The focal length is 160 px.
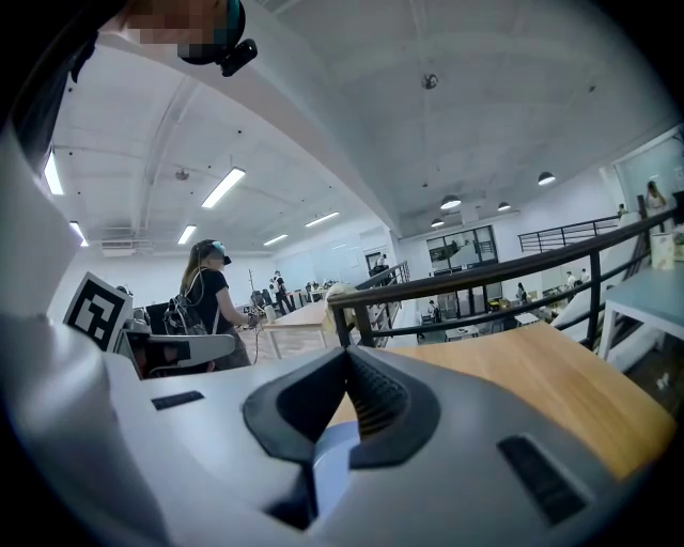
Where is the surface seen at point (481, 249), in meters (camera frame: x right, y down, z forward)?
(5.315, -0.797, 5.347)

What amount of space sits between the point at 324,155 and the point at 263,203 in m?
3.83

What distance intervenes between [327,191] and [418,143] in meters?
2.79

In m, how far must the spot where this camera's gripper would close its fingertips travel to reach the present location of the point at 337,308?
0.79

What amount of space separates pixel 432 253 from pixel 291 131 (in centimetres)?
631.5

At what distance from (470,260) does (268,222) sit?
25.816 feet

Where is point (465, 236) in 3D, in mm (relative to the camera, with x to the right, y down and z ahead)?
(4645, -1303, 5523)

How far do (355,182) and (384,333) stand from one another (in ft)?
5.53

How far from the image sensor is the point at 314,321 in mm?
1385

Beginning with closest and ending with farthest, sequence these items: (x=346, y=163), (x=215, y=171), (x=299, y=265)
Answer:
(x=346, y=163)
(x=215, y=171)
(x=299, y=265)

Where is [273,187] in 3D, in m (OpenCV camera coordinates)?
(-1.909, -2.075, 3.599)

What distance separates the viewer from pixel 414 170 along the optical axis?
3.57 m

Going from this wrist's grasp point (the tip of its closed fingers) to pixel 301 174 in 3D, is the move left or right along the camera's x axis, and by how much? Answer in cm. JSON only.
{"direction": "left", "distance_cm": 111.6}

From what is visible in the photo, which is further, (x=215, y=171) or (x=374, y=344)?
(x=215, y=171)

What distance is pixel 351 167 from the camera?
57.75 inches

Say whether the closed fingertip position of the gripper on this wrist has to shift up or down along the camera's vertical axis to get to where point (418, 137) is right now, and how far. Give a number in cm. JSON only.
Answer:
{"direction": "up", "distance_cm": 265.8}

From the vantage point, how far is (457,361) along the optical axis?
434 mm

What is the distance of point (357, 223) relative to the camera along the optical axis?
5277mm

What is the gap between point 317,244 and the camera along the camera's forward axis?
5.59m

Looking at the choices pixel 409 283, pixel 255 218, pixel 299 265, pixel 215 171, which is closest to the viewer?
pixel 409 283

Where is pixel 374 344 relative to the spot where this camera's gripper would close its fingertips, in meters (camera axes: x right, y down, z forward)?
(0.151, 0.363, 0.730)

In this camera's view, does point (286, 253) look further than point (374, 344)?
Yes

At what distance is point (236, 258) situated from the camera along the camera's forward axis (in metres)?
5.07

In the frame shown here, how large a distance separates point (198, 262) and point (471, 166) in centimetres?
580.8

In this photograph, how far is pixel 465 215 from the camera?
5.01 m

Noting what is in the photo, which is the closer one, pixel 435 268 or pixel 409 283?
pixel 409 283

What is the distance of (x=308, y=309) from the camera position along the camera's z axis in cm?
200.0
